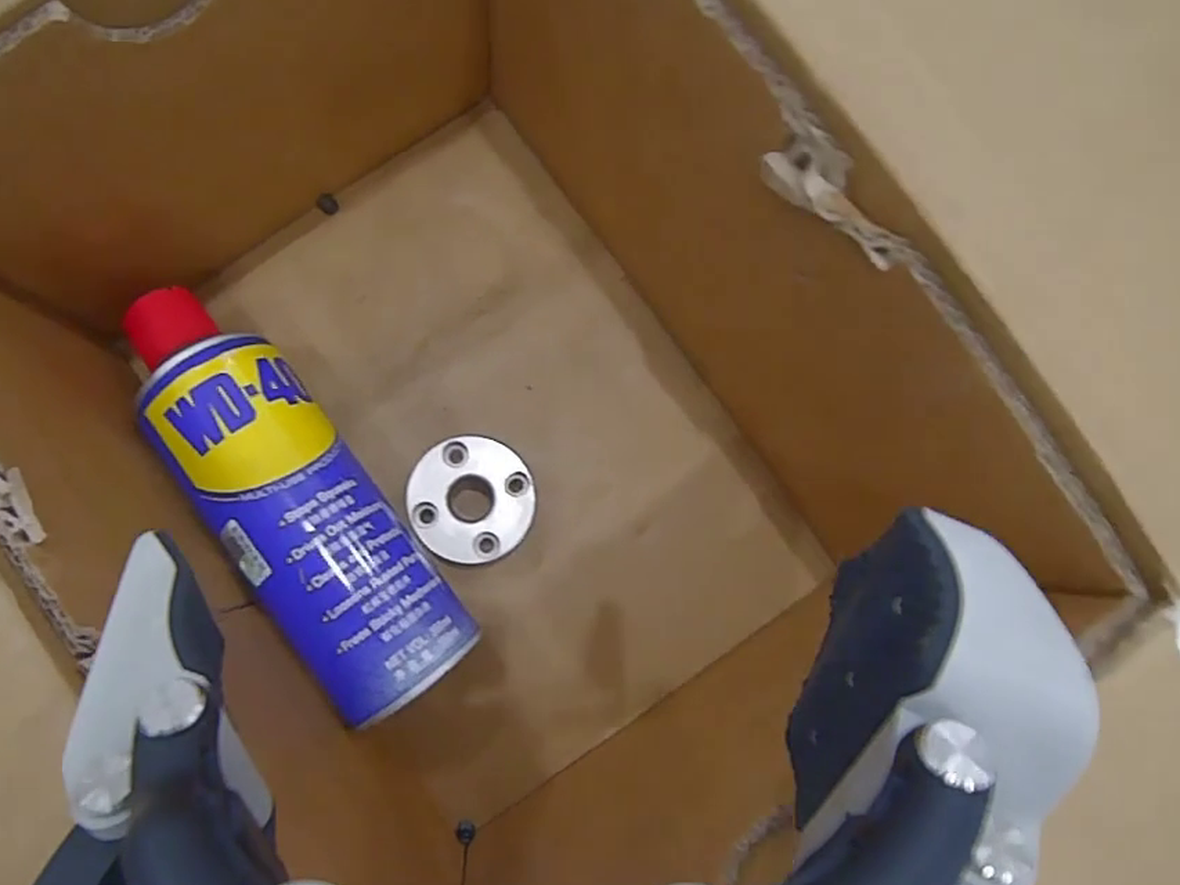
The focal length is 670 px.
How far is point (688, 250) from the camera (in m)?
0.254
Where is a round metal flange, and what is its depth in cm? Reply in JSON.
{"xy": [472, 501], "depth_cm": 30.3}
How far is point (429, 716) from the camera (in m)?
0.307
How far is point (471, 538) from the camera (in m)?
0.288
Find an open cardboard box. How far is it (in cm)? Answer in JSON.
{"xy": [908, 145], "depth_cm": 15.9}
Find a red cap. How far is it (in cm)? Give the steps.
Location: (170, 327)
Endpoints: (131, 342), (199, 303)
Apparent span = sqrt((199 - 131)^2 + (342 - 303)^2) = 78 px
Actual span: about 3.1 cm
Distance from the camera = focal length * actual span / apparent span = 670 * 3.1 / 78 = 26.6 cm
